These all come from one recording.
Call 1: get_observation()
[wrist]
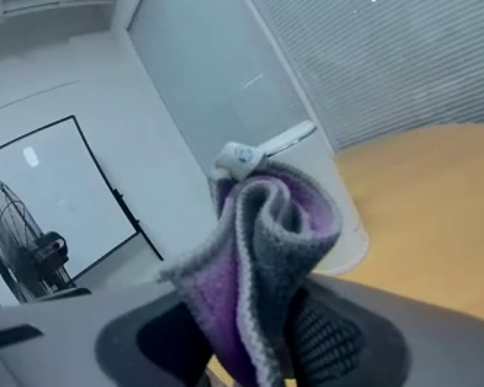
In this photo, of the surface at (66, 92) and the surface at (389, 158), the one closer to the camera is the surface at (389, 158).
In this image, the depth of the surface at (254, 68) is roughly 1.052 m.
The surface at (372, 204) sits 0.499 m from the camera.
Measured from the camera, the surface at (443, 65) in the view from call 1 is 0.540 m away.
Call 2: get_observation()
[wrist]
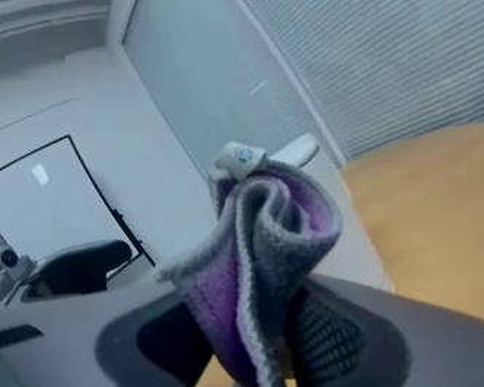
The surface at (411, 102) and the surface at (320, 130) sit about 0.400 m from each other.
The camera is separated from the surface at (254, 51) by 0.889 m.
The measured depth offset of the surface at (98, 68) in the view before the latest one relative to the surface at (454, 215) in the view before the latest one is 1.217 m.
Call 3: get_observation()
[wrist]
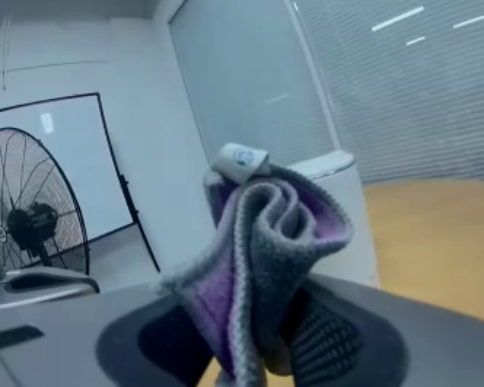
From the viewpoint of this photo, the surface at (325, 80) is 0.899 m away.
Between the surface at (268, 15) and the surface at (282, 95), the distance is 0.464 m.
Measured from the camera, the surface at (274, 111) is 1.163 m away.
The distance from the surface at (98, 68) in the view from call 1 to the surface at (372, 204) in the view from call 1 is 2.150 m.
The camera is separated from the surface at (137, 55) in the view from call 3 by 1.587 m.
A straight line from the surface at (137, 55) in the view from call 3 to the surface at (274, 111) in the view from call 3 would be 1.378 m long.
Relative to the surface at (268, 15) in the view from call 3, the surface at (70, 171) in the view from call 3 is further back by 0.179 m.
